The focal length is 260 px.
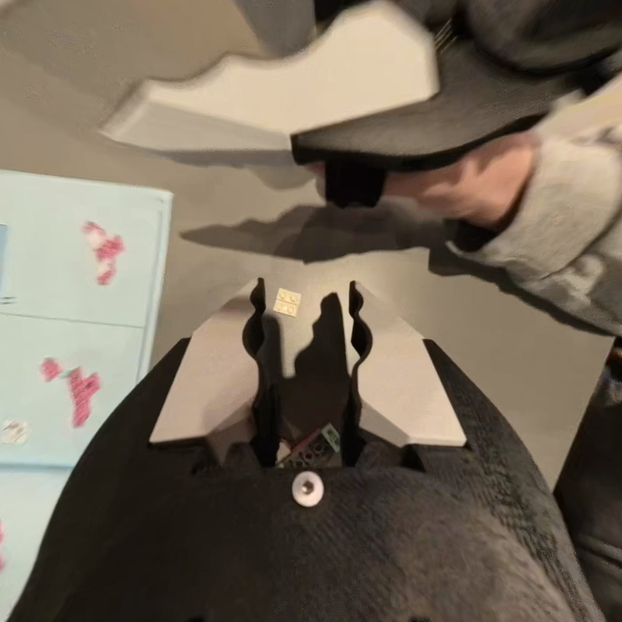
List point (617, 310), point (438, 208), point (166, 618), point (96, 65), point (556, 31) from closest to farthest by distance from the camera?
point (166, 618) → point (556, 31) → point (438, 208) → point (617, 310) → point (96, 65)

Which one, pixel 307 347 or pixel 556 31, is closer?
pixel 556 31

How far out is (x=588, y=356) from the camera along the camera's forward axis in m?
0.196

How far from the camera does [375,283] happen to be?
191 millimetres

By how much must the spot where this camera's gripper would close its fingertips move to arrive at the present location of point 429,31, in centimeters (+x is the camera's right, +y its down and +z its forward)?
(3.2, -6.1, -8.1)

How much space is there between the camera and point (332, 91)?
0.072 meters

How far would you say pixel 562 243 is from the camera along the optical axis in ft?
0.464

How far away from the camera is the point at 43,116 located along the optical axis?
7.12 inches

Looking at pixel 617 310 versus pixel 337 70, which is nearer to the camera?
pixel 337 70

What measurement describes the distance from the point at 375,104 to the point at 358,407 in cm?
8.4

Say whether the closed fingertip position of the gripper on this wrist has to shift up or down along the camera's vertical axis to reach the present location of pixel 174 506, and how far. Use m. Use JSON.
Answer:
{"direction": "down", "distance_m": 0.051}

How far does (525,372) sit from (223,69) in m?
0.246

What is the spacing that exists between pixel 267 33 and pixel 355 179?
0.082 metres

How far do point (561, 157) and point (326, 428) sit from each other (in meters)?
0.195

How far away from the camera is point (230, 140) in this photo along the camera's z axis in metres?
0.079

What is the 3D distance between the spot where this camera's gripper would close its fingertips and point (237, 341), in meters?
0.071

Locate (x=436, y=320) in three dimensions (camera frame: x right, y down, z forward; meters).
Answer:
(0.093, 0.007, 0.192)

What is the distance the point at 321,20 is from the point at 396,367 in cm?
13.9

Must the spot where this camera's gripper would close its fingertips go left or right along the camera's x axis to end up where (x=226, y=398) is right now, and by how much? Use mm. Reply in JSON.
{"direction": "left", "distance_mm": 23}

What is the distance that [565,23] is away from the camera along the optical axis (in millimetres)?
64

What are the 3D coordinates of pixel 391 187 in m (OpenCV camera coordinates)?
(0.033, -0.051, 0.108)

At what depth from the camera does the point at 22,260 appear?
0.176 metres

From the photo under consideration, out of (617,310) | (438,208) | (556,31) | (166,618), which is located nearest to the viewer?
(166,618)

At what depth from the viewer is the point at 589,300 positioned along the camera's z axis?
166 mm

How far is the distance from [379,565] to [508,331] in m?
0.206

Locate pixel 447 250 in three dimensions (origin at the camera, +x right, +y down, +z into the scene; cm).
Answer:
(10.2, -4.5, 19.5)

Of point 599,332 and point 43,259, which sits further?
point 599,332
